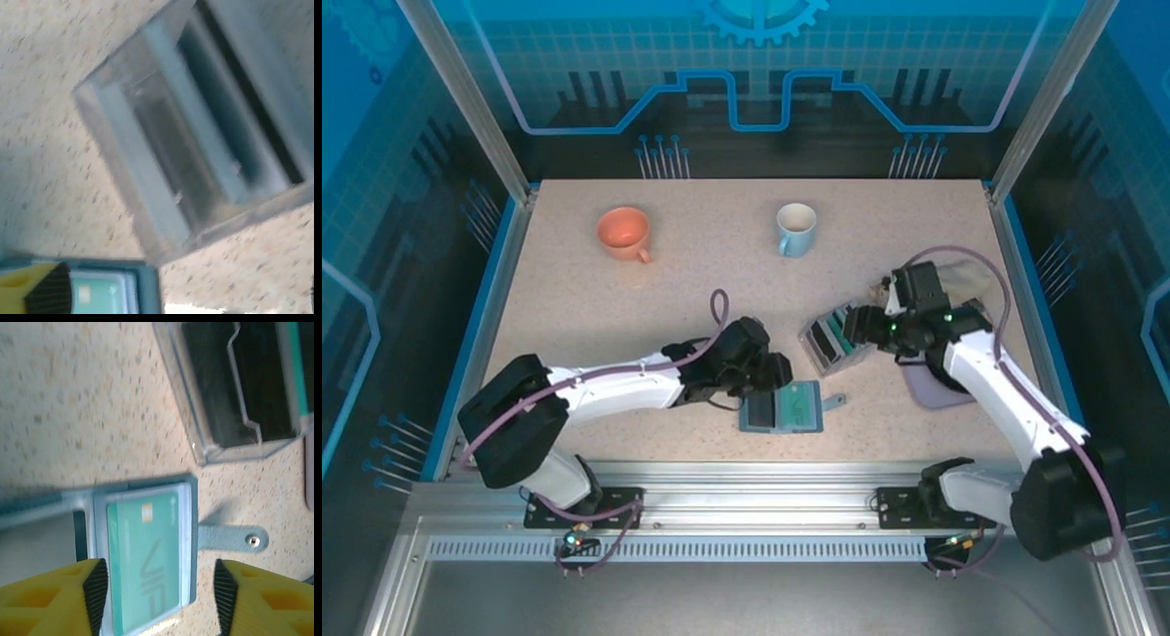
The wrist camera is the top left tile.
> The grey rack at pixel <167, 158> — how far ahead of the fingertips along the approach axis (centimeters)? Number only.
7.9
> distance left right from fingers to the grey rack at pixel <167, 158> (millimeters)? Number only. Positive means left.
11
